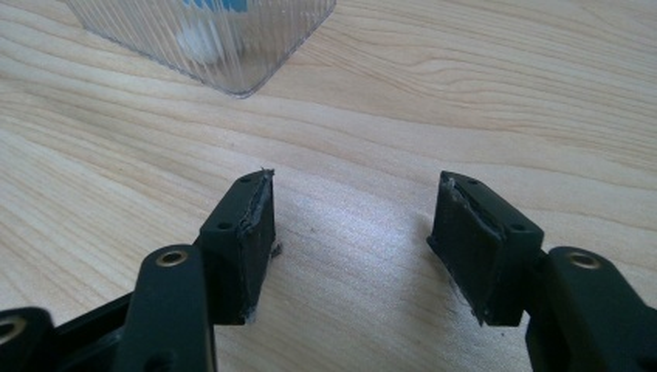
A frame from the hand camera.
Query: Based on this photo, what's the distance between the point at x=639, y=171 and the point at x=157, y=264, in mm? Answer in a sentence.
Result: Between the point at x=639, y=171 and the point at x=157, y=264, the distance is 158 millimetres.
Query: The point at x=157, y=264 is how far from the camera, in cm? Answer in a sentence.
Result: The distance from the camera to the point at x=157, y=264 is 6.3 centimetres.
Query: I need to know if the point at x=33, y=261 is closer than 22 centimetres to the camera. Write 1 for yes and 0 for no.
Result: 1
